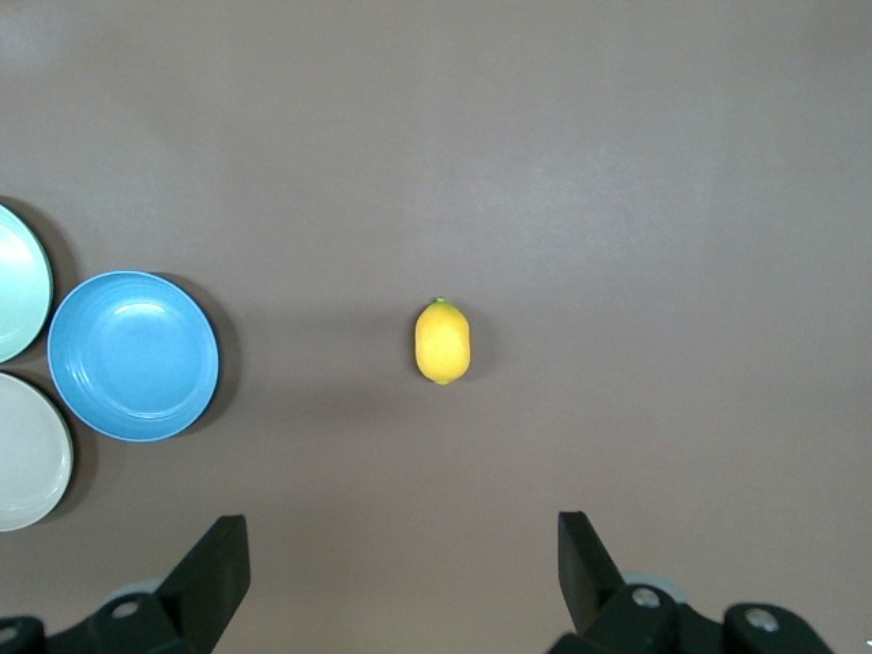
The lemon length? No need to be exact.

9 cm

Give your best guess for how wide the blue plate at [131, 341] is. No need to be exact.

20 cm

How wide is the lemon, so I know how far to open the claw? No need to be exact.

6 cm

